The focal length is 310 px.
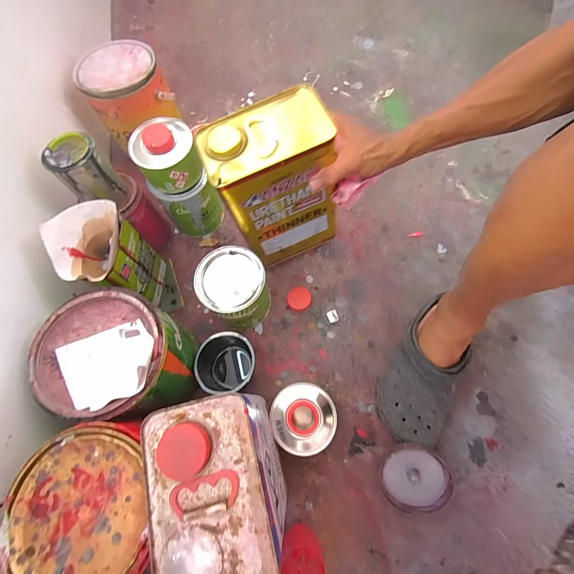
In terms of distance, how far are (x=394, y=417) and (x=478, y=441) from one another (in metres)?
0.16

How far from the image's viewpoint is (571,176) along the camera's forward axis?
194 millimetres

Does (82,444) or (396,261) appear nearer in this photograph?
(82,444)

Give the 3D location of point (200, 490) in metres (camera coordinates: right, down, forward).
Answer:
(-0.079, 0.186, 0.283)

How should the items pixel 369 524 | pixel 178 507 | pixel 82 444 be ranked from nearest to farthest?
pixel 178 507 < pixel 82 444 < pixel 369 524

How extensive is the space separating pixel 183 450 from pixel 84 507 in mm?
143

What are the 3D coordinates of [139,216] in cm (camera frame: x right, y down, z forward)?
(-26.0, -12.4, 54.5)

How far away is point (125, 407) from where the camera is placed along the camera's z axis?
0.36m

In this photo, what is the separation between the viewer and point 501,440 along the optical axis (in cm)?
51.2

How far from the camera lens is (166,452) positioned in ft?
0.93

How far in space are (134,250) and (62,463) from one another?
0.30 metres

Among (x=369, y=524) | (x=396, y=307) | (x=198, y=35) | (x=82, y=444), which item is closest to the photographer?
(x=82, y=444)

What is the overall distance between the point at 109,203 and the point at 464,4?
1.09 m

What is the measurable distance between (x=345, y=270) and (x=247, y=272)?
0.720 feet

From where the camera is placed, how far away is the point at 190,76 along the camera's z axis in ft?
2.69

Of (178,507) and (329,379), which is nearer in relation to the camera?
(178,507)

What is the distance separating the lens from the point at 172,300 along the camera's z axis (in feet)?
1.98

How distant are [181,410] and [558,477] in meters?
0.59

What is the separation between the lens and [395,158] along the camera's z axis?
432 millimetres

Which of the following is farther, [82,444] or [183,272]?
[183,272]

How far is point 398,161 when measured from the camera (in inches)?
17.34

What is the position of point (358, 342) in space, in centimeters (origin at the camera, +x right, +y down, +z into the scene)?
(13.0, 10.3, 56.7)

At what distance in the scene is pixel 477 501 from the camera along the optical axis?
48.3 cm
